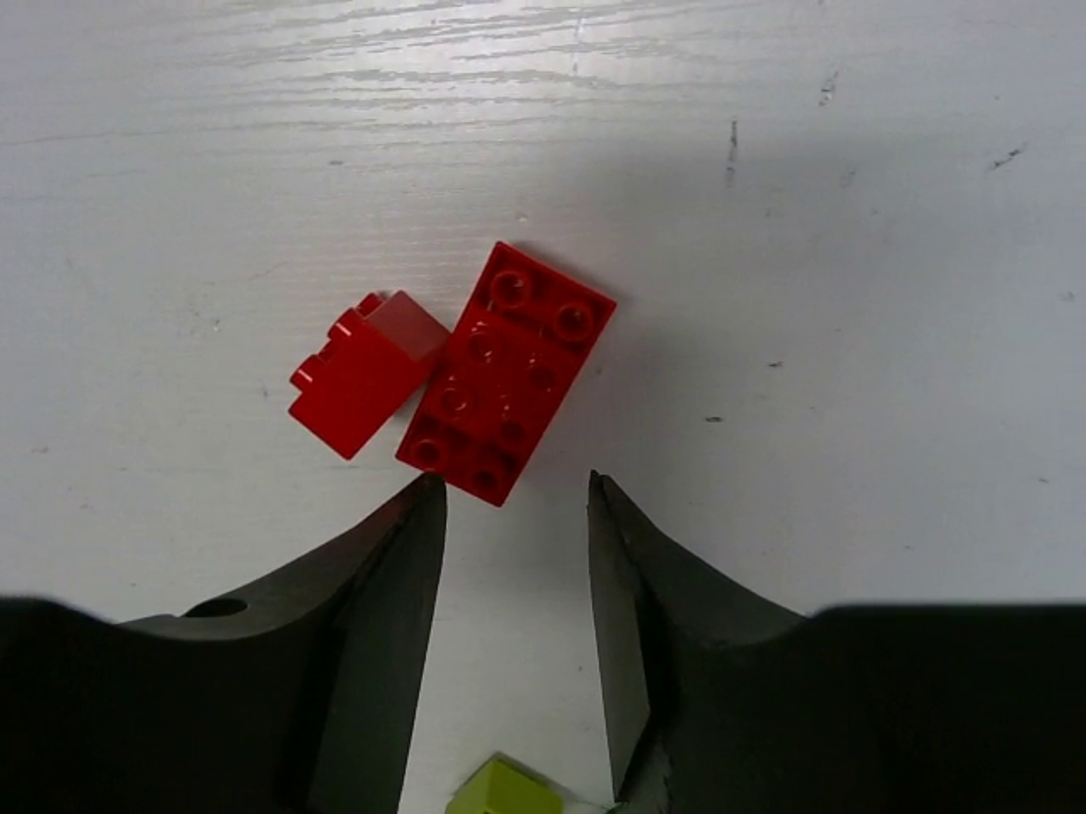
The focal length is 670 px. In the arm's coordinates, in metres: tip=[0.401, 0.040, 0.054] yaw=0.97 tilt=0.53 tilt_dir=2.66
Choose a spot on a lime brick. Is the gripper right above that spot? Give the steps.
Lime brick: pixel (501, 784)
Where the gripper would land: (525, 451)
Error right in the picture ≈ -0.010 m
Error up in the picture ≈ -0.132 m
Picture right, in the arm's axes = (cos(yaw), sin(yaw)) = (cos(0.97), sin(0.97)) = (0.565, 0.825)
Picture up, in the arm's axes = (-sin(yaw), cos(yaw)) = (-0.825, 0.565)
Move = error right × picture right + error up × picture up = -0.010 × (0.565, 0.825) + (-0.132) × (-0.825, 0.565) = (0.103, -0.083) m
Target = tip + move = (0.401, 0.040) + (0.103, -0.083) = (0.504, -0.043) m
Length of the move = √(0.103² + (-0.083)²) = 0.132 m
Lined up (within 0.02 m)? 0.132 ≥ 0.02, so no
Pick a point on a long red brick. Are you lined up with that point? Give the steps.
Long red brick: pixel (508, 375)
Where the gripper would land: (525, 451)
Error right in the picture ≈ -0.004 m
Error up in the picture ≈ 0.020 m
Picture right, in the arm's axes = (cos(yaw), sin(yaw)) = (cos(0.97), sin(0.97)) = (0.565, 0.825)
Picture up, in the arm's axes = (-sin(yaw), cos(yaw)) = (-0.825, 0.565)
Move = error right × picture right + error up × picture up = -0.004 × (0.565, 0.825) + 0.020 × (-0.825, 0.565) = (-0.019, 0.008) m
Target = tip + move = (0.401, 0.040) + (-0.019, 0.008) = (0.382, 0.048) m
Length of the move = √((-0.019)² + 0.008²) = 0.021 m
Lined up (within 0.02 m)? 0.021 ≥ 0.02, so no
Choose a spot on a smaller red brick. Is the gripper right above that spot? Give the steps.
Smaller red brick: pixel (358, 377)
Where the gripper would land: (525, 451)
Error right in the picture ≈ -0.037 m
Error up in the picture ≈ 0.023 m
Picture right, in the arm's axes = (cos(yaw), sin(yaw)) = (cos(0.97), sin(0.97)) = (0.565, 0.825)
Picture up, in the arm's axes = (-sin(yaw), cos(yaw)) = (-0.825, 0.565)
Move = error right × picture right + error up × picture up = -0.037 × (0.565, 0.825) + 0.023 × (-0.825, 0.565) = (-0.040, -0.018) m
Target = tip + move = (0.401, 0.040) + (-0.040, -0.018) = (0.361, 0.022) m
Length of the move = √((-0.040)² + (-0.018)²) = 0.044 m
Lined up (within 0.02 m)? 0.044 ≥ 0.02, so no
